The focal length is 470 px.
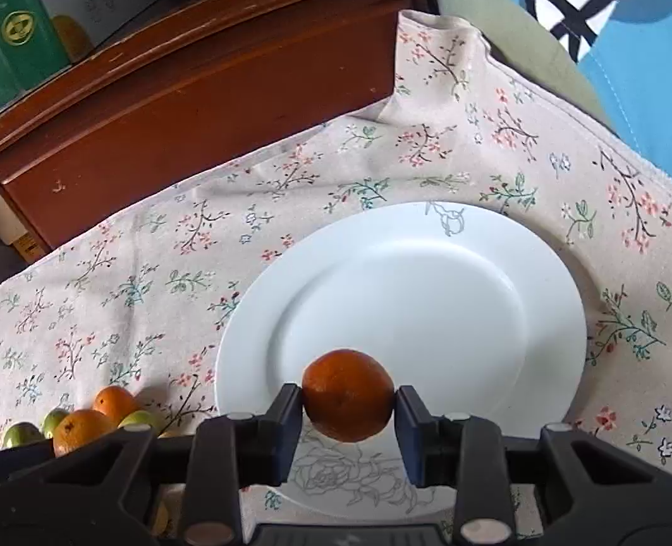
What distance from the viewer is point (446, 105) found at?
37.5 centimetres

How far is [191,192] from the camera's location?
0.426 meters

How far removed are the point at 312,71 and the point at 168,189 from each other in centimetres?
17.8

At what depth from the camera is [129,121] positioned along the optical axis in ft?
1.252

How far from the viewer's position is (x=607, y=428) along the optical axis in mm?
187

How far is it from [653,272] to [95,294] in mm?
412

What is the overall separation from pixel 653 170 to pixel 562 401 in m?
0.112

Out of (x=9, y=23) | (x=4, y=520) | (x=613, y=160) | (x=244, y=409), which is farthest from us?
(x=9, y=23)

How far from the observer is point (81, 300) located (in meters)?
0.383

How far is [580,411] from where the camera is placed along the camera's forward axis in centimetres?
19.8

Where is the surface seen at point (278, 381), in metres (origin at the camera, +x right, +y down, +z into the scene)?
(-0.033, 0.061, 0.260)

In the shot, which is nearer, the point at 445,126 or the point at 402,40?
the point at 402,40

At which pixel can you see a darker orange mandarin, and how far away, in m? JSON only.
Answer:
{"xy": [349, 395], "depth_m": 0.133}

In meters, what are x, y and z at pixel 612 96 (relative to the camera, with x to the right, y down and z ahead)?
(0.126, -0.082, 0.177)

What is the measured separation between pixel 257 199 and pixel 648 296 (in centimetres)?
29.4

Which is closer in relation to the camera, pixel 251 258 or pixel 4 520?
pixel 4 520

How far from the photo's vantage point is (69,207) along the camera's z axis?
42.5 centimetres

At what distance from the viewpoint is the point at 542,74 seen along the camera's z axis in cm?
24.4
